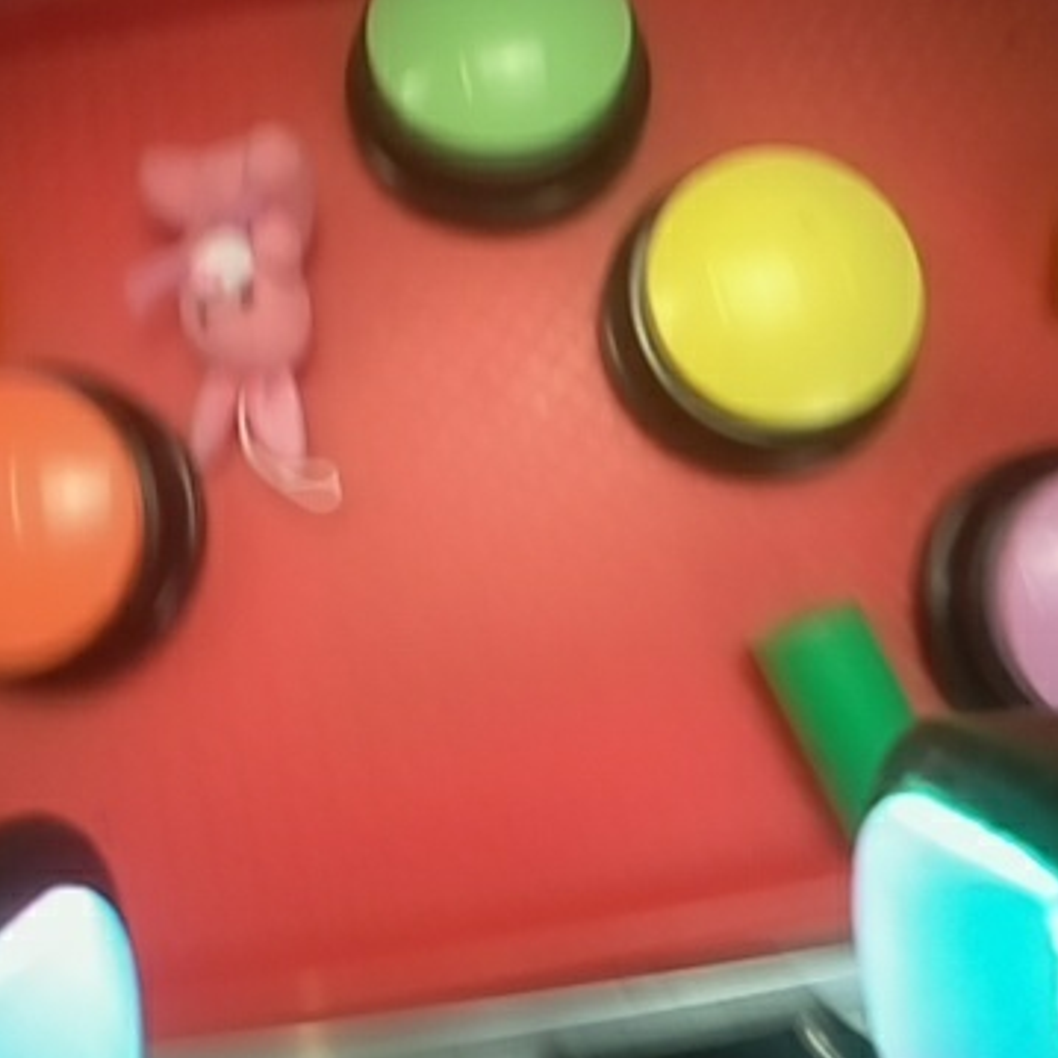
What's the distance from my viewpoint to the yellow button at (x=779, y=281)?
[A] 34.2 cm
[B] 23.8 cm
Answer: [B] 23.8 cm
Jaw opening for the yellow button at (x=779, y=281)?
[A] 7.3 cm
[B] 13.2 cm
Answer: [A] 7.3 cm
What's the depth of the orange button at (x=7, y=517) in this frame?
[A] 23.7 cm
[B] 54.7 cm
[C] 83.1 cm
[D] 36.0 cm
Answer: [A] 23.7 cm
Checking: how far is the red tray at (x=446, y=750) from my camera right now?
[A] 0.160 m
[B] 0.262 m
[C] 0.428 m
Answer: [B] 0.262 m
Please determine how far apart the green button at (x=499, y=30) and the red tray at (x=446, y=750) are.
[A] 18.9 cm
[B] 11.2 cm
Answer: [A] 18.9 cm
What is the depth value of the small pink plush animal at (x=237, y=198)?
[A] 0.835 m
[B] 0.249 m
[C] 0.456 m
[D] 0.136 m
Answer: [B] 0.249 m
